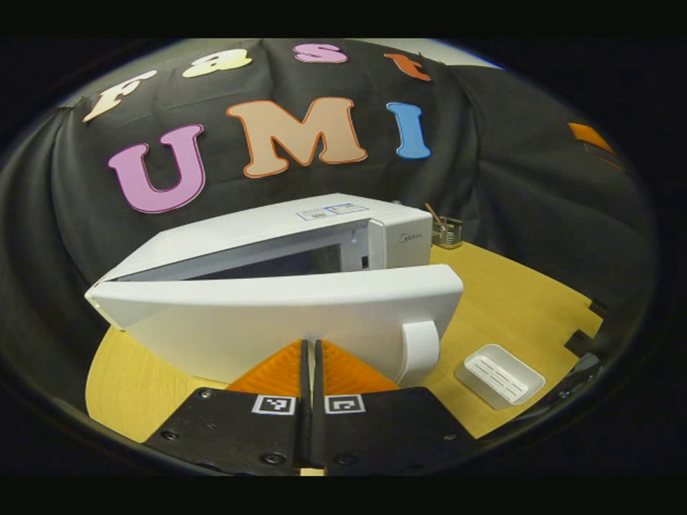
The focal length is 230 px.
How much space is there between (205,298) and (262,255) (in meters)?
0.109

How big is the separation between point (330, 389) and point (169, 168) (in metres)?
0.639

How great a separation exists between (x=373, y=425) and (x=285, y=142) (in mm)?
619

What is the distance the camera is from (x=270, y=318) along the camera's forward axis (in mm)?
130

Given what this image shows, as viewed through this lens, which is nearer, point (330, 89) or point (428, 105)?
point (330, 89)

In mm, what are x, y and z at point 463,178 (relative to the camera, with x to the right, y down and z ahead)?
(439, -317, 694)

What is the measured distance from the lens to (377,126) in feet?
1.857

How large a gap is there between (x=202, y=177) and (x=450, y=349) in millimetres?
674

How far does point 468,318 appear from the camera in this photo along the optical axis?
362mm

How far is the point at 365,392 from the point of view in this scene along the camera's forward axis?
85 mm

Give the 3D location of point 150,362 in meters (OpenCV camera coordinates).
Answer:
(-0.366, 0.236, 0.279)

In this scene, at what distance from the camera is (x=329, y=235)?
250mm

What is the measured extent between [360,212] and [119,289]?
0.287 m

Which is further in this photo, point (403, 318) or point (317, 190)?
point (317, 190)

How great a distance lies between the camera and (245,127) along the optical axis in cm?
44.4

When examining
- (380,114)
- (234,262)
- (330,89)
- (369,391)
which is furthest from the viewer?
(380,114)

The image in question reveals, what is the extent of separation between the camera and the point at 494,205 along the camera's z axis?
688 millimetres

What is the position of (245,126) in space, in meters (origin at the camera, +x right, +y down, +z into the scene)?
(-0.228, -0.375, 0.440)

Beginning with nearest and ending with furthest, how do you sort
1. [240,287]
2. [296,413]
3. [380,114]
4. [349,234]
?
1. [296,413]
2. [240,287]
3. [349,234]
4. [380,114]

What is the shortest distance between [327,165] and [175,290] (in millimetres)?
554

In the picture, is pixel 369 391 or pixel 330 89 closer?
pixel 369 391

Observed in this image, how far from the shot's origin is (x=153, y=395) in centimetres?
20.5

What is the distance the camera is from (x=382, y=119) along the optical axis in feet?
1.831
